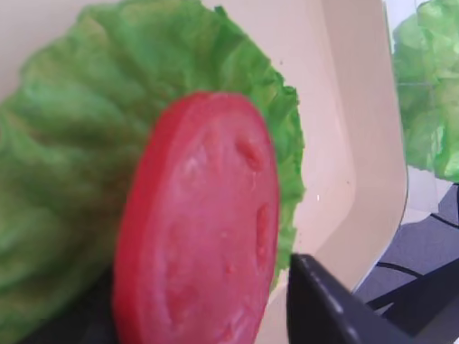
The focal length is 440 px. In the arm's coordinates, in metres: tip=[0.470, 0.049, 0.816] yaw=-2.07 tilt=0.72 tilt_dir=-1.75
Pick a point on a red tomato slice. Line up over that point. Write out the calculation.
Red tomato slice: at (196, 244)
Going straight down, the gripper lands at: (217, 270)
Offset right in the picture ≈ -0.022 m
Offset up in the picture ≈ 0.017 m
Picture right, in the arm's axes = (cos(yaw), sin(yaw)) = (cos(-2.07), sin(-2.07)) = (-0.479, -0.878)
Picture up, in the arm's axes = (-sin(yaw), cos(yaw)) = (0.878, -0.479)
Move = offset right * picture right + offset up * picture up = -0.022 * (-0.479, -0.878) + 0.017 * (0.878, -0.479) = (0.025, 0.011) m
Goal = tip + move = (0.470, 0.049) + (0.025, 0.011) = (0.495, 0.060) m
Distance to move = sqrt(0.025^2 + 0.011^2) = 0.027 m
Lined up already (within 0.02 m)? 0.027 >= 0.02, so no
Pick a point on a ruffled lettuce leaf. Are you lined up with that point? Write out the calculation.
Ruffled lettuce leaf: at (60, 172)
Going straight down, the gripper lands at: (217, 270)
Offset right in the picture ≈ -0.036 m
Offset up in the picture ≈ 0.030 m
Picture right, in the arm's axes = (cos(yaw), sin(yaw)) = (cos(-2.07), sin(-2.07)) = (-0.479, -0.878)
Picture up, in the arm's axes = (-sin(yaw), cos(yaw)) = (0.878, -0.479)
Move = offset right * picture right + offset up * picture up = -0.036 * (-0.479, -0.878) + 0.030 * (0.878, -0.479) = (0.044, 0.017) m
Goal = tip + move = (0.470, 0.049) + (0.044, 0.017) = (0.514, 0.066) m
Distance to move = sqrt(0.044^2 + 0.017^2) = 0.047 m
Lined up (within 0.02 m)? 0.047 >= 0.02, so no
